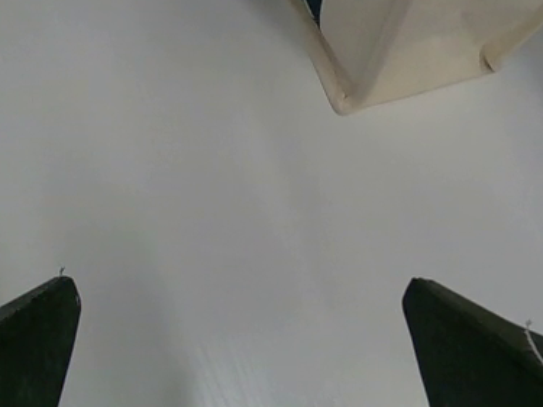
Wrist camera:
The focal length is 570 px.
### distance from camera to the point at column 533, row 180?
16.8 in

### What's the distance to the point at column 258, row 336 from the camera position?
12.9 in

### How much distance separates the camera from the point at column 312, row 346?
13.2 in

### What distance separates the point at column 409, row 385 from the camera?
13.5 in

